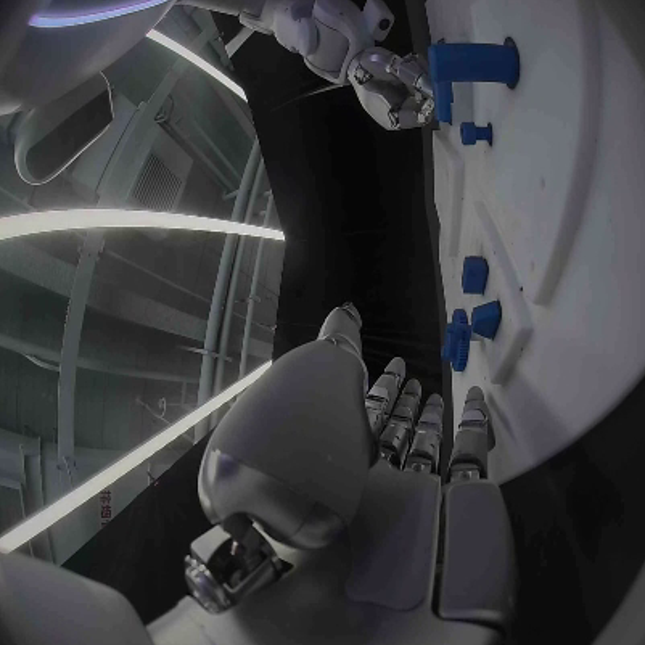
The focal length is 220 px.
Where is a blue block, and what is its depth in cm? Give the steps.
Pixel: (475, 269)
Opposite edges: (475, 256), (475, 293)
Span in the image = 293 − 256 = 37 px
Actual span ≈ 1.9 cm
Distance = focal length × actual span / span in the image = 220 × 1.9 / 37 = 11.3 cm
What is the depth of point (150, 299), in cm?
176.3
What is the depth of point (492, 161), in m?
0.089
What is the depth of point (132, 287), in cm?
159.6
